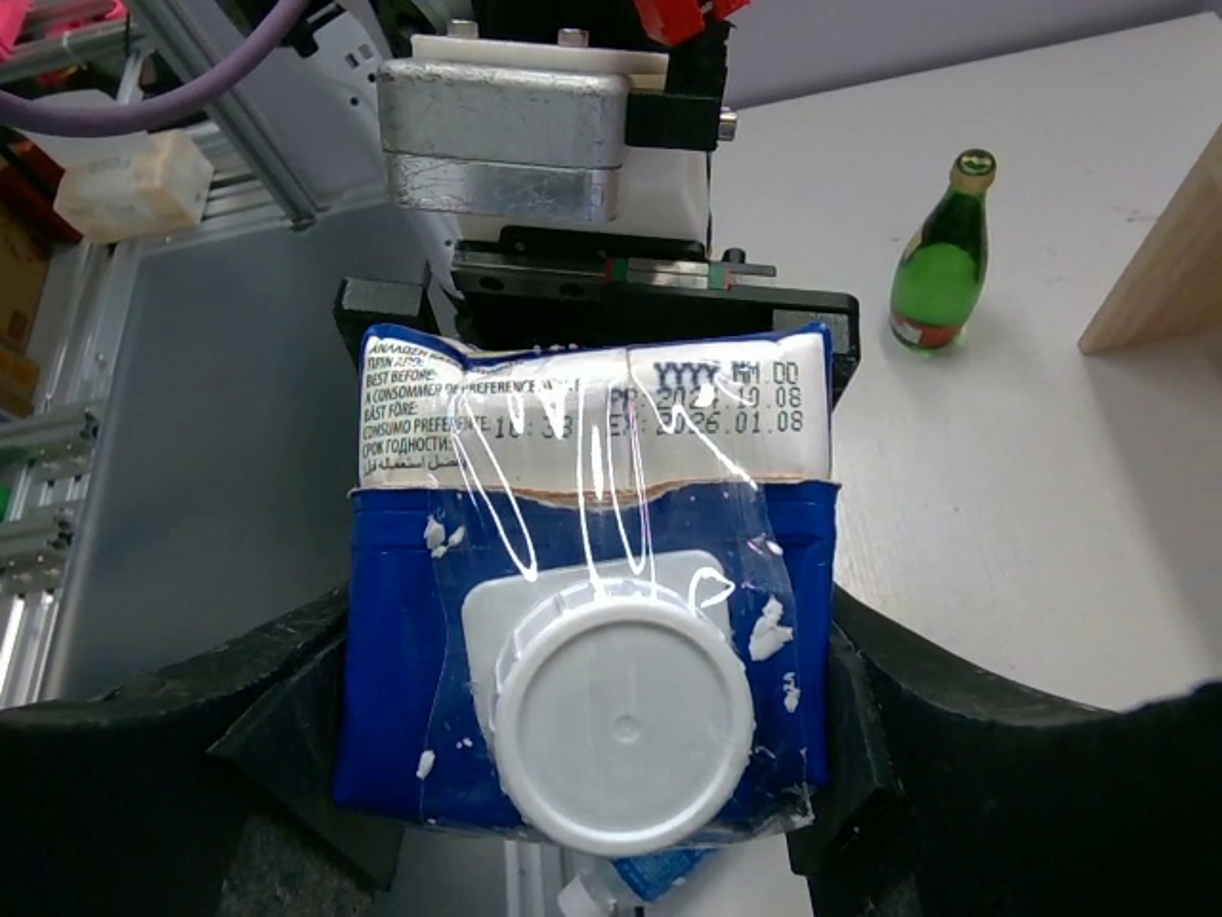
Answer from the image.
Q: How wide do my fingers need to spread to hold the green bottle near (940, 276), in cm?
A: 5.7 centimeters
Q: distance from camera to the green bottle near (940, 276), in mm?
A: 577 millimeters
